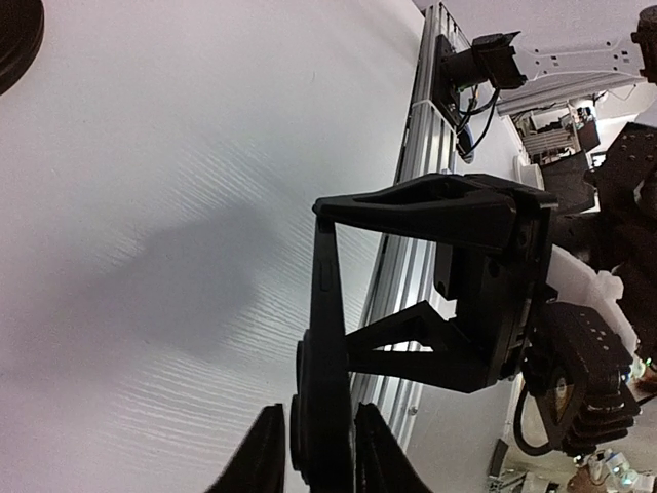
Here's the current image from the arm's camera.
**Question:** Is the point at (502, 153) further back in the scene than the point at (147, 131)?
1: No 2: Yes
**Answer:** 2

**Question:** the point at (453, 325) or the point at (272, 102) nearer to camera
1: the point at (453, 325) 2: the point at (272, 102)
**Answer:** 1

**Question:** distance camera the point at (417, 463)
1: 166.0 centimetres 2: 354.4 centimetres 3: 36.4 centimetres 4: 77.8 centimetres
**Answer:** 3

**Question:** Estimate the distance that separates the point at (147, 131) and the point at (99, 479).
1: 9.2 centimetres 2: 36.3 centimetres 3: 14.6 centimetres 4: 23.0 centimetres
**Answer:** 4

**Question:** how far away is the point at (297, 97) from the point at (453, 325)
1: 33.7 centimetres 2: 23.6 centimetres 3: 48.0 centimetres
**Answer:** 2

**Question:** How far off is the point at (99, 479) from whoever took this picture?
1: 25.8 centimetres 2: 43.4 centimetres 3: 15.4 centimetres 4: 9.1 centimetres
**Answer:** 3

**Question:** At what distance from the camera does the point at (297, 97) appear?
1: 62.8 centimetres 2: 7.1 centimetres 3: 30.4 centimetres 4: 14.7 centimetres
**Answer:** 3

